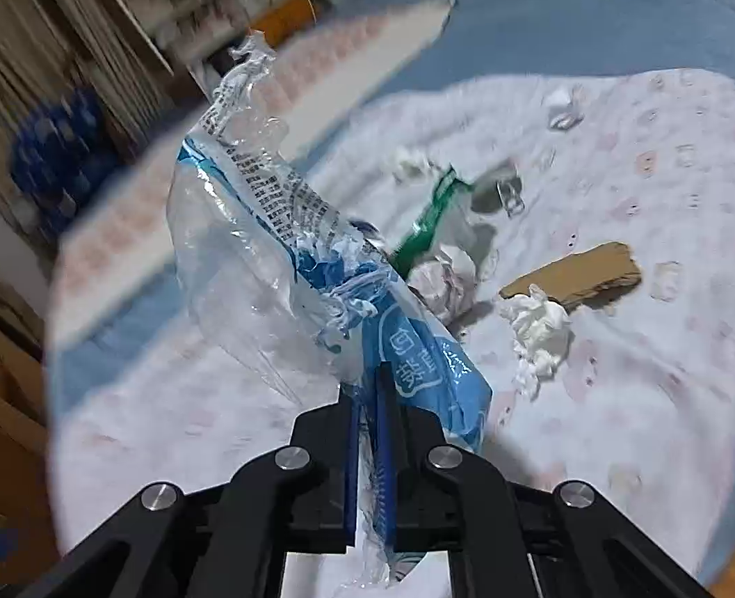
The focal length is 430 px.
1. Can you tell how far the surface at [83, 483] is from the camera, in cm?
30.2 centimetres
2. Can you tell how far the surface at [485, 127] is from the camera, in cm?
46.0 centimetres
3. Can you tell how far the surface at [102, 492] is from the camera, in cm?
28.9 centimetres
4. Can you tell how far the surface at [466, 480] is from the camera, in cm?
7.5 centimetres
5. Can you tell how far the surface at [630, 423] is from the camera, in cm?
17.4 centimetres
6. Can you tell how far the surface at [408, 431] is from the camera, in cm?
9.6 centimetres
